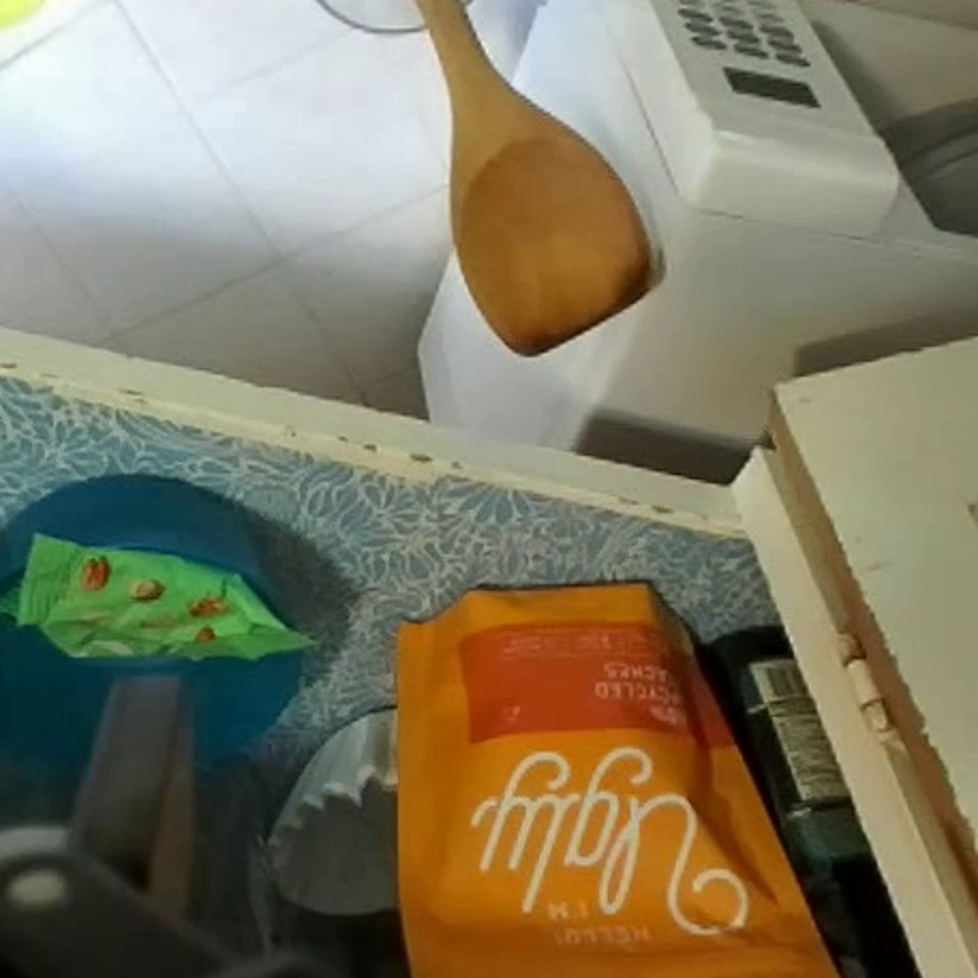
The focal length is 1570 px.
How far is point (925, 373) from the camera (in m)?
0.54
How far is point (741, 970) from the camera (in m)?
0.50
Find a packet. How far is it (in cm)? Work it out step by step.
Location: (606, 919)
Opposite edges: (399, 844), (763, 807)
Span in pixels = √((763 - 399)² + (844 - 807)²) = 366 px
Physical span ≈ 12.7 cm
Distance = focal length × physical span / span in pixels = 1570 × 12.7 / 366 = 54.5 cm
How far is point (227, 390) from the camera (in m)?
0.53
